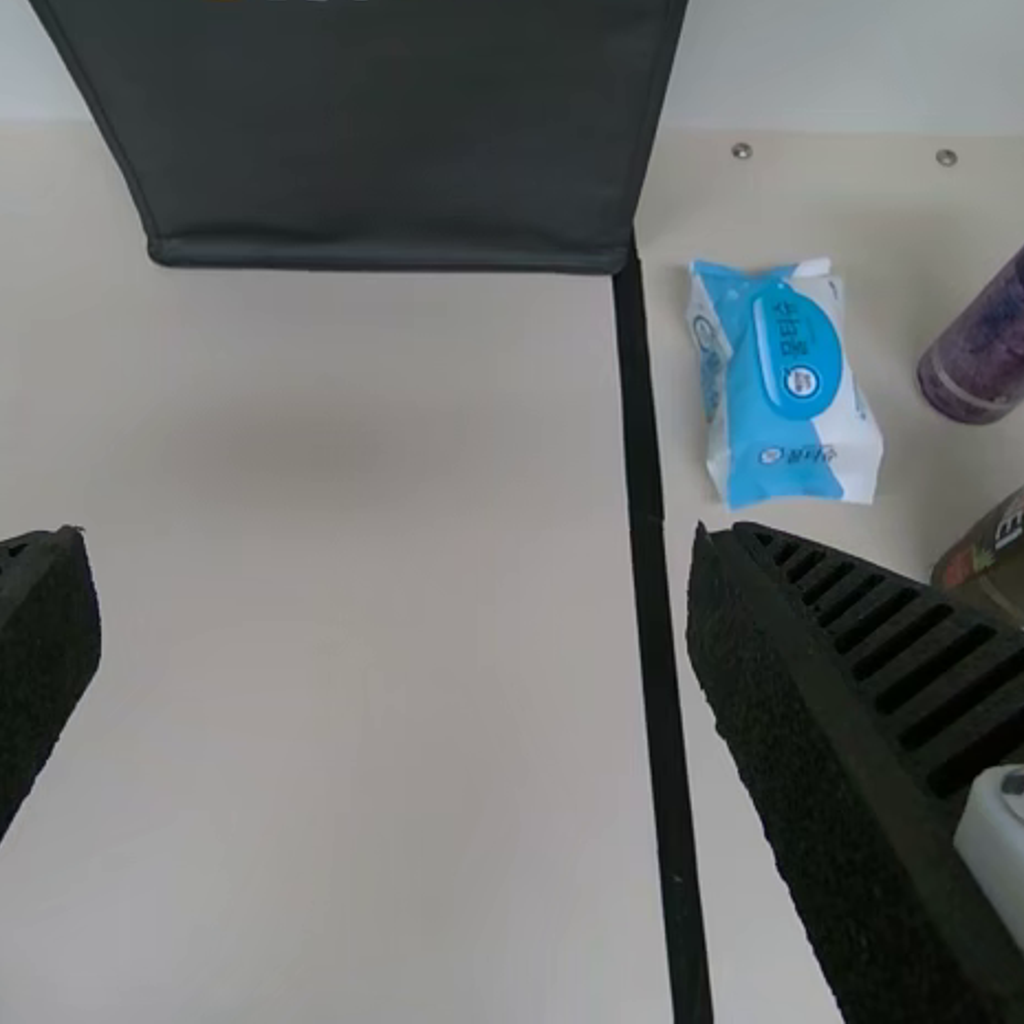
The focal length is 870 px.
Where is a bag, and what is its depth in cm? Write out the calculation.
Position in the image: (366, 144)
Opposite edges: (95, 121), (657, 121)
Span in the image = 657 - 95 = 562 px
Real span ~ 29.1 cm
Depth = focal length * real span / span in the image = 870 * 29.1 / 562 = 45.0 cm
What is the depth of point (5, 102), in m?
0.577
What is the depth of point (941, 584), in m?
0.441
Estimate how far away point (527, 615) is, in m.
0.449
